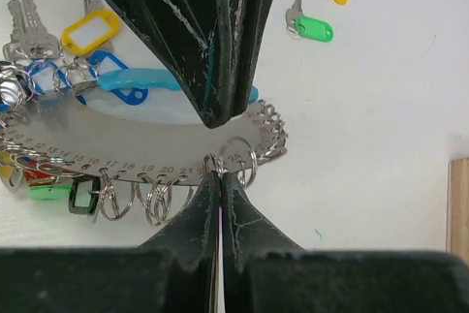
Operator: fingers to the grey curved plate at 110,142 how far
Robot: around 8.4cm
